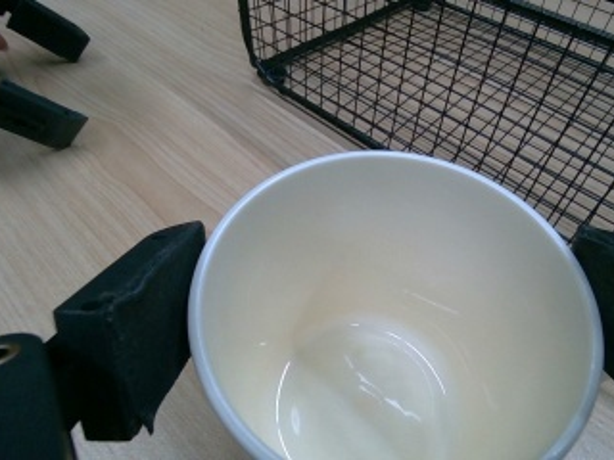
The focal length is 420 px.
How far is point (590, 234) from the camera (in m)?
0.086
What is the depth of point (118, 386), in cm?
6.2
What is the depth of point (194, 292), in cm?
7.8
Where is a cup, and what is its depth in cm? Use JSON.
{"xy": [396, 317], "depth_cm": 12.8}
